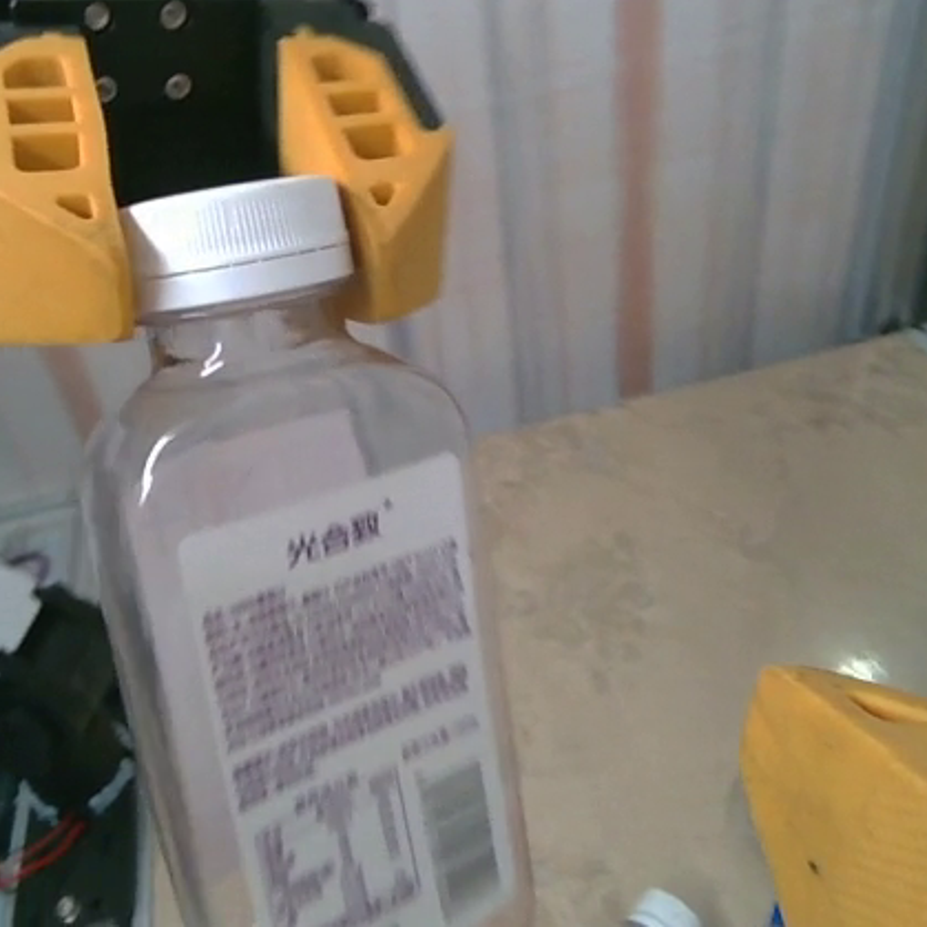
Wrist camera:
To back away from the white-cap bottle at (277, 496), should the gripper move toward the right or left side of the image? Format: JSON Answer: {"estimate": "right"}
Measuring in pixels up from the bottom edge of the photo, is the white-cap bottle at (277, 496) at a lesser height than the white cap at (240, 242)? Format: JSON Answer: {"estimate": "yes"}
